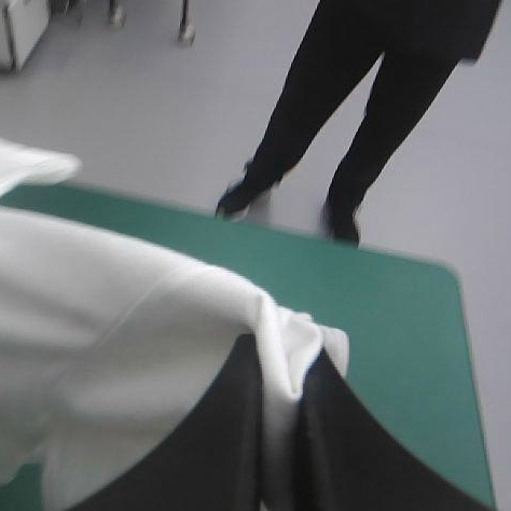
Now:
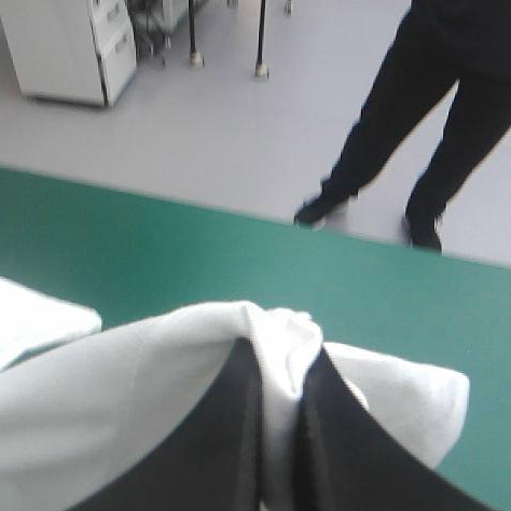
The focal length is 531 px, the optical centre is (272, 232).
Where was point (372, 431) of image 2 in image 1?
on the gripper
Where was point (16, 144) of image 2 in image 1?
out of view
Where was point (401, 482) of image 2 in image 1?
on the gripper
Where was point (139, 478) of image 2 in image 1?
on the gripper
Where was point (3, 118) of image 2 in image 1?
out of view
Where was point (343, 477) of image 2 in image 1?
on the gripper
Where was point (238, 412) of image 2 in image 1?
on the gripper
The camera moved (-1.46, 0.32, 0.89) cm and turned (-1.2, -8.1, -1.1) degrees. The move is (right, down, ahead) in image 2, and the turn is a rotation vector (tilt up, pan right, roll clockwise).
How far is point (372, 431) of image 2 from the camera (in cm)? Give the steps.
Match in image 1: it moves with the camera, so can't triangulate
Estimated depth ≈ 8.0 cm
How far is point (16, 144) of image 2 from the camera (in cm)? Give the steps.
Match in image 1: out of view, so can't triangulate
Estimated depth ≈ 208.0 cm
